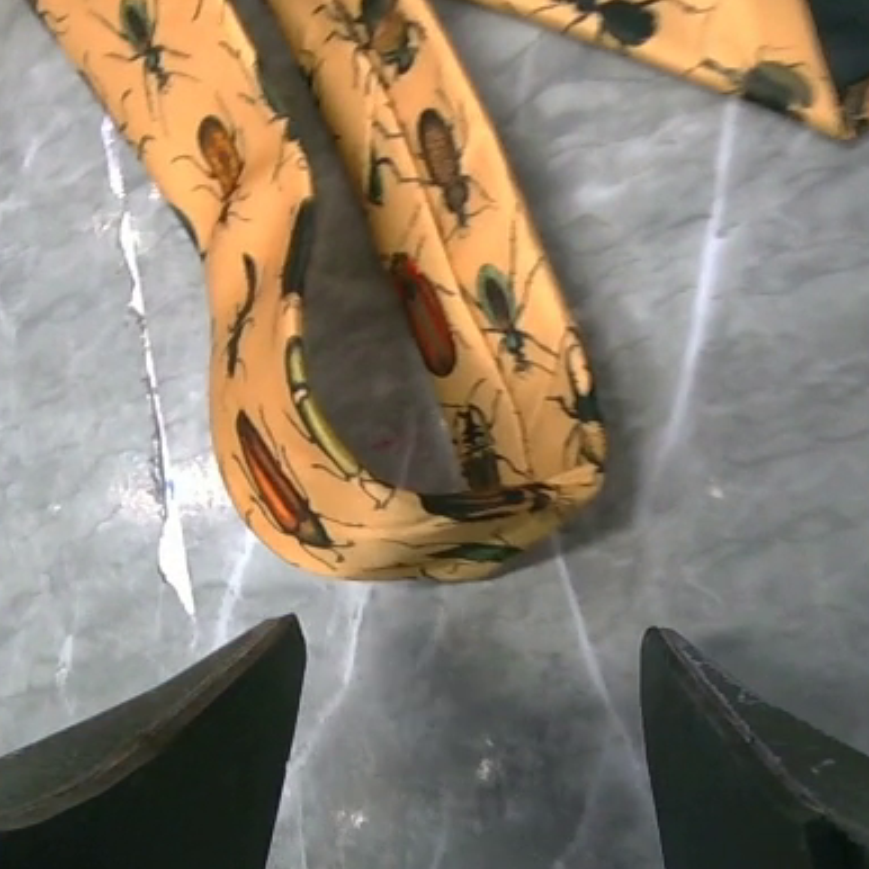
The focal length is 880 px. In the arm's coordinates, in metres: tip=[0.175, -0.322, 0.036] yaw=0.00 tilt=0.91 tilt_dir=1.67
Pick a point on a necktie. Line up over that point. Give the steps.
Necktie: pixel (838, 64)
Where the gripper would land: (492, 633)
Error right in the picture ≈ 0.064 m
Error up in the picture ≈ 0.105 m
Picture right, in the arm's axes = (cos(yaw), sin(yaw)) = (cos(0.00), sin(0.00)) = (1.000, 0.000)
Picture up, in the arm's axes = (-sin(yaw), cos(yaw)) = (0.000, 1.000)
Move = error right × picture right + error up × picture up = 0.064 × (1.000, 0.000) + 0.105 × (0.000, 1.000) = (0.064, 0.105) m
Target = tip + move = (0.175, -0.322) + (0.064, 0.105) = (0.239, -0.217) m
Length of the move = √(0.064² + 0.105²) = 0.123 m
Lined up before moving (within 0.02 m)? 0.123 ≥ 0.02, so no
